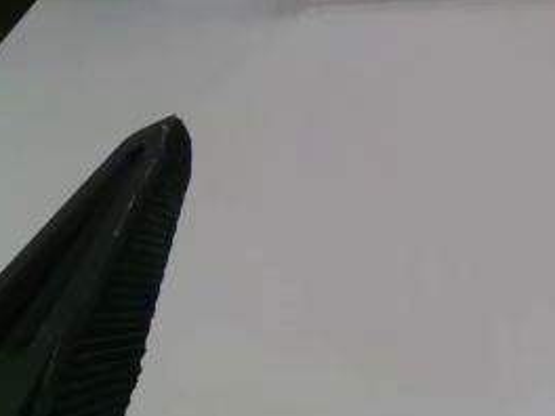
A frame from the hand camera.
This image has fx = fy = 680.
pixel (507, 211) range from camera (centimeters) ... 29.9
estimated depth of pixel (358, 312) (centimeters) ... 27.3
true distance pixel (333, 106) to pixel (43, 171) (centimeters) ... 15.6
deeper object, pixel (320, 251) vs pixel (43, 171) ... pixel (43, 171)
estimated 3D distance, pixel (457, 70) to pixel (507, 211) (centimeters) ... 12.1
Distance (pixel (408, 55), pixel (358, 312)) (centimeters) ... 19.5
